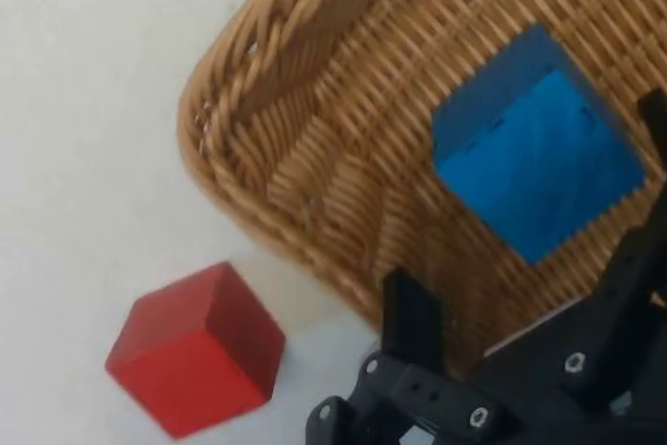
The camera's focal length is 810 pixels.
Query: need width of the red cube at (196, 349)
Result: My estimate is 2.6 inches.
Query: Which object has the greater depth, the blue cube at (540, 146) or the woven basket at (308, 178)?
Result: The woven basket is the farther one.
Query: Using depth, how far is the red cube at (196, 349) from the blue cube at (540, 146)?
Result: Close to 6.3 inches.
